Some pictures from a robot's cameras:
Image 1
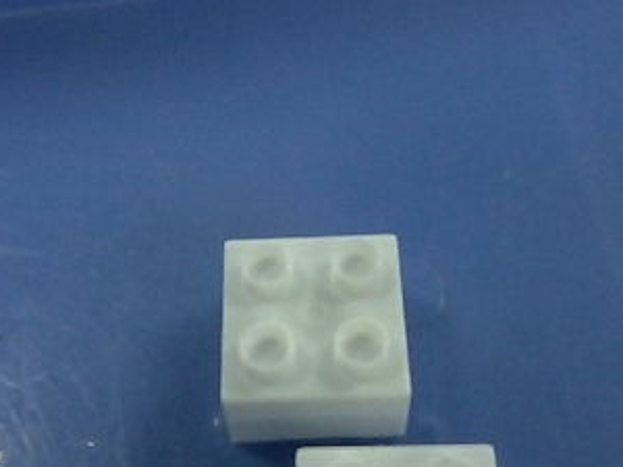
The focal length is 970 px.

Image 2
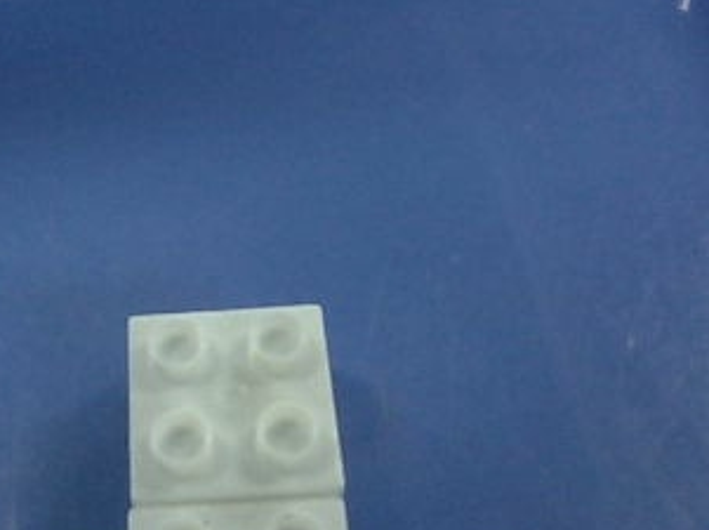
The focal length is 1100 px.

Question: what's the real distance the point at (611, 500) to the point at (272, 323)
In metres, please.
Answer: 0.064 m

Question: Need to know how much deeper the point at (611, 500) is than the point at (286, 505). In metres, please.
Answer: 0.027 m

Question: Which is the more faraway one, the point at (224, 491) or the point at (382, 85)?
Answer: the point at (382, 85)

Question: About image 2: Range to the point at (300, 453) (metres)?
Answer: 0.165 m

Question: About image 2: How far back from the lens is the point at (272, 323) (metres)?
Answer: 0.179 m

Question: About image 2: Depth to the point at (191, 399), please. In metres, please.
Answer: 0.172 m

